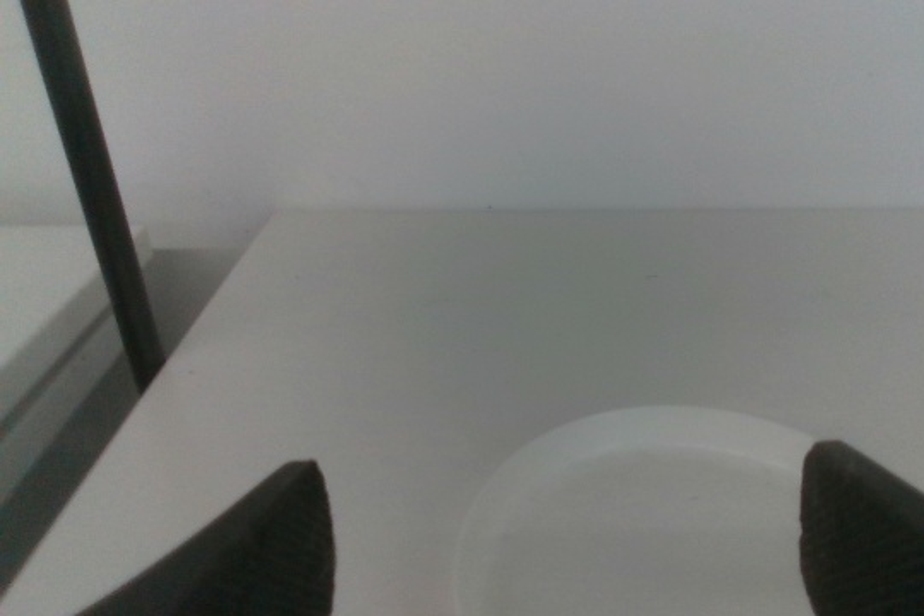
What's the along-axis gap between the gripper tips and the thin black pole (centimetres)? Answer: 28.3 centimeters
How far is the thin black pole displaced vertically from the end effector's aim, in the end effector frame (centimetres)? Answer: up 1.3 centimeters
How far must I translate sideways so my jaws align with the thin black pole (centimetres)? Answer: left 23.0 centimeters
